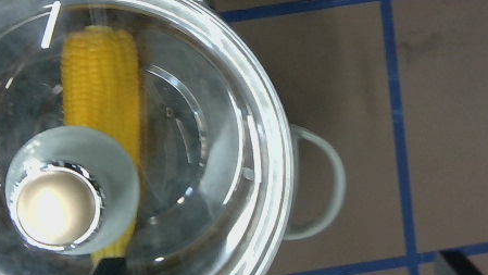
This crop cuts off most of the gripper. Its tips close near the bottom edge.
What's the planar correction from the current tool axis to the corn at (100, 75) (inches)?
left: 3.9, up: 1.8
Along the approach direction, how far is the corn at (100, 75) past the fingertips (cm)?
16.2
